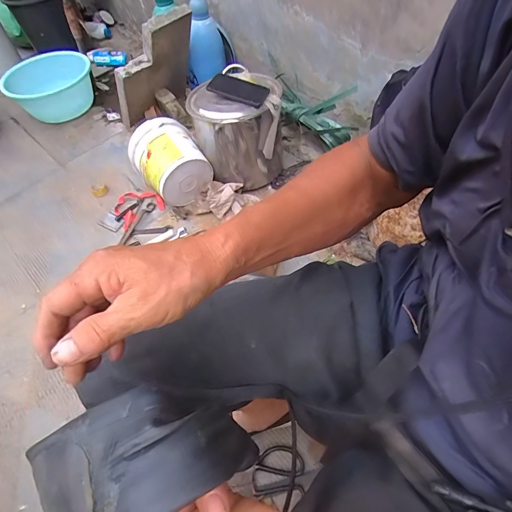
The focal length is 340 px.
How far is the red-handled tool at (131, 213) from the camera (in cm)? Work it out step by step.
Opposite edges: (116, 216), (157, 193)
Real size across the view ≈ 15.6 cm
Size in pixels = √((157 - 116)² + (216 - 193)²) = 47 px
Depth = focal length · real size / size in pixels = 340 · 15.6 / 47 = 112.9 cm
